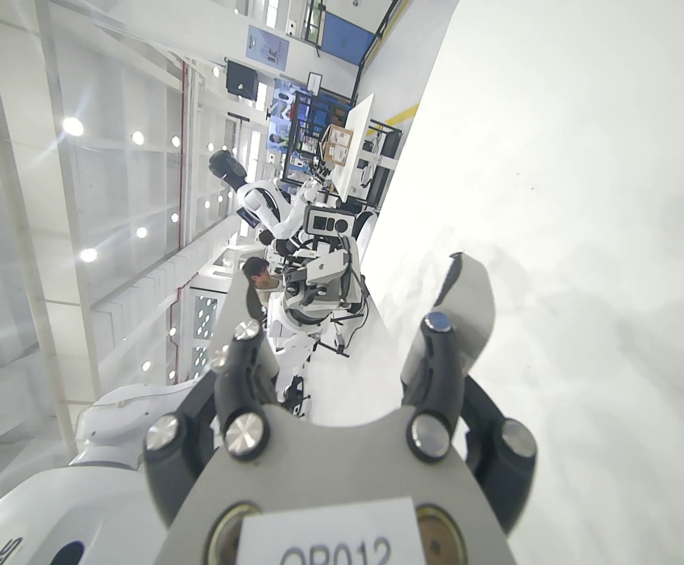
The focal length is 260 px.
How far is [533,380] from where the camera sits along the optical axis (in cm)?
19.3

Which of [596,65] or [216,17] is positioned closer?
[596,65]

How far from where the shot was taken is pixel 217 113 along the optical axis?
519.2cm

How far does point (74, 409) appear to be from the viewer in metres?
3.470

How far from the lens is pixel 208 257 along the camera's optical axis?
5761 mm

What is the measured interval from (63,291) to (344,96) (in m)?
5.175

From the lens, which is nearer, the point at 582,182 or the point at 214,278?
the point at 582,182

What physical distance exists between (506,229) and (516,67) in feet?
0.637

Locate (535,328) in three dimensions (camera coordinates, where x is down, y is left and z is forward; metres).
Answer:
(0.048, -0.158, 0.200)

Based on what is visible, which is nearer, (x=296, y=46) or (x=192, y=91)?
(x=296, y=46)

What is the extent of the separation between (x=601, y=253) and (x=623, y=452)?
0.123 metres

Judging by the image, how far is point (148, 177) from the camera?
4.394 metres

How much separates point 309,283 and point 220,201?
6781 millimetres

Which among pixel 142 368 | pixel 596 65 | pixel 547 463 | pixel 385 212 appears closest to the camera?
pixel 547 463

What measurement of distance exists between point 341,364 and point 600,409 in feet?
9.733

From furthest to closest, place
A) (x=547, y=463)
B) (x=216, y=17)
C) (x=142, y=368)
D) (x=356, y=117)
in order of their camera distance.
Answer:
(x=142, y=368) > (x=216, y=17) > (x=356, y=117) > (x=547, y=463)

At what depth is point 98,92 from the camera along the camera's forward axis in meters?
3.383

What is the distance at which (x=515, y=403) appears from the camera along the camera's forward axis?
0.202m

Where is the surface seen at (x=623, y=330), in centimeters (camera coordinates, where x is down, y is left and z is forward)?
(3.8, -17.3, 15.0)

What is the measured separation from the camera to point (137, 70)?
3.902 meters

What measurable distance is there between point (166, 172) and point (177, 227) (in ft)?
3.761

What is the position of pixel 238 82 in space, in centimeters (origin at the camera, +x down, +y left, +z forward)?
(-332.0, 187.9, 423.8)

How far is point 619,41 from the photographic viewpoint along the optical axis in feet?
0.590
